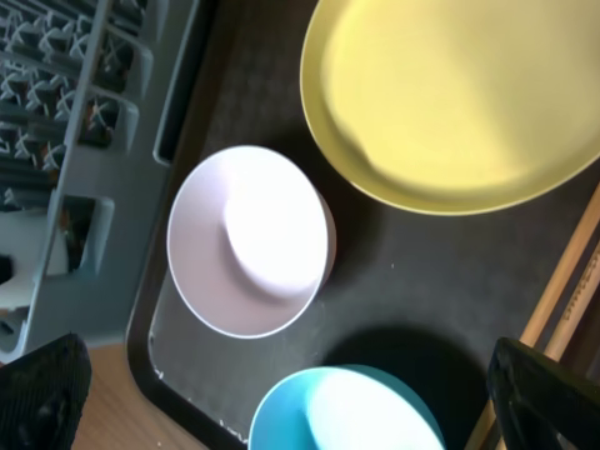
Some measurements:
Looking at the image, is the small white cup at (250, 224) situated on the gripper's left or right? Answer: Left.
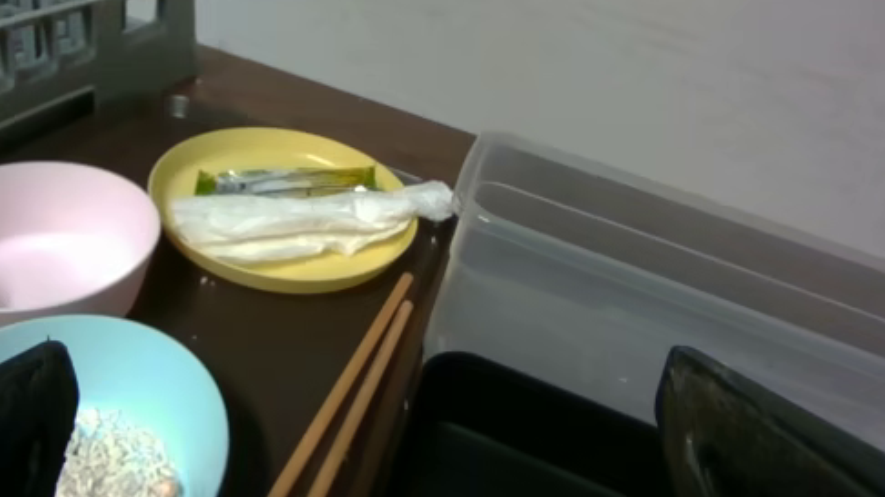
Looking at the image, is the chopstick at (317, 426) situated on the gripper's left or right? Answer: Left.
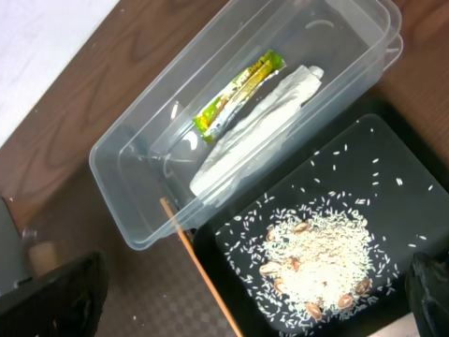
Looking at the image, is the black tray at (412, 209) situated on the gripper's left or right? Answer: Right.
